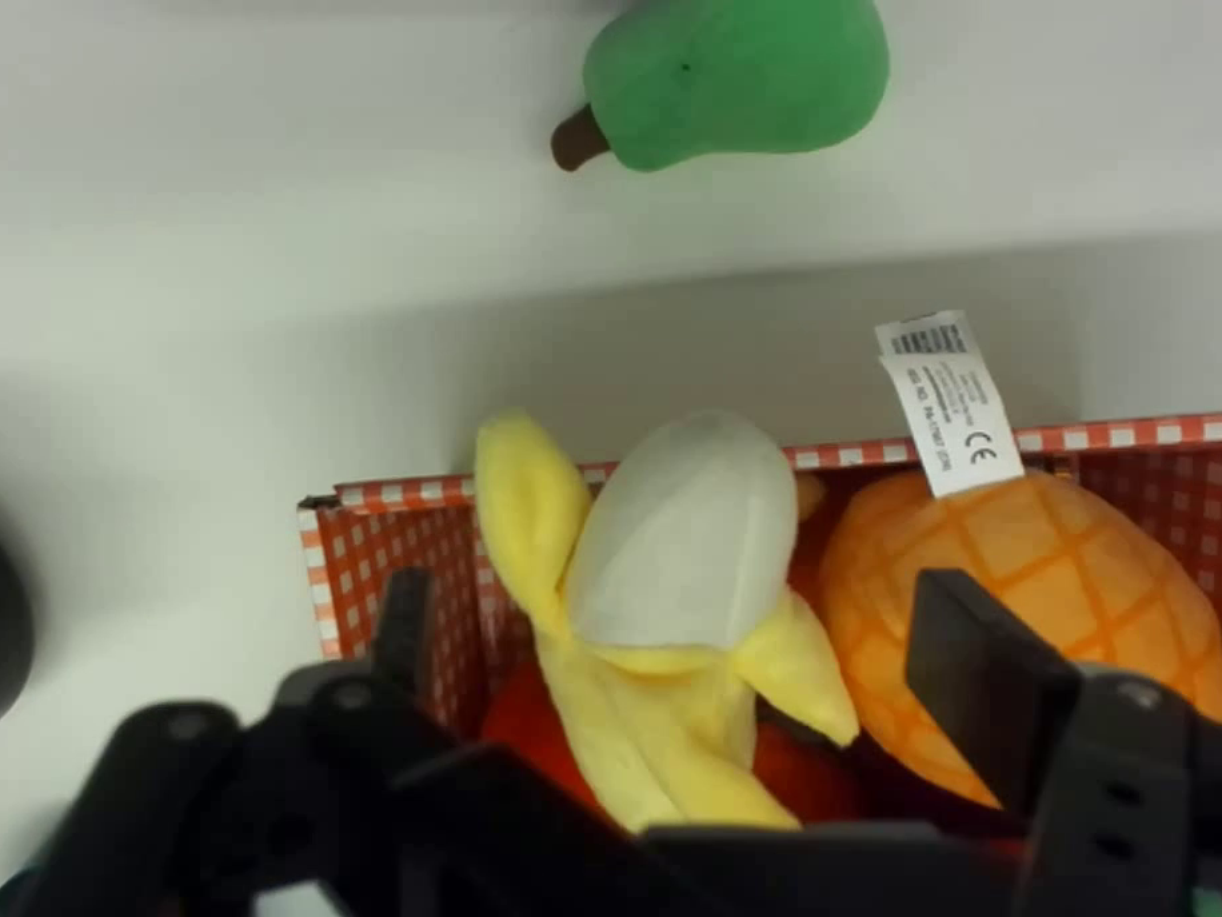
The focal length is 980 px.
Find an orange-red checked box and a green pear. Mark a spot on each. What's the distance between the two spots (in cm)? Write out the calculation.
Orange-red checked box: at (1198, 430), depth ≈ 23.6 cm
Green pear: at (745, 80), depth ≈ 27.2 cm
Offset across the image ≈ 14.0 cm
Depth offset = 27.2 - 23.6 = 3.6 cm
Total distance = √(offset across the image² + depth offset²) = √(14.0² + 3.6²) = 14.5 cm
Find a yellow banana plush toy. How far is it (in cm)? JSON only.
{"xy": [645, 714], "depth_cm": 22.0}
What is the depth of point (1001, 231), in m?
0.323
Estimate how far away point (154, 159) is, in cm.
34.5
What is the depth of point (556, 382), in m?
0.350
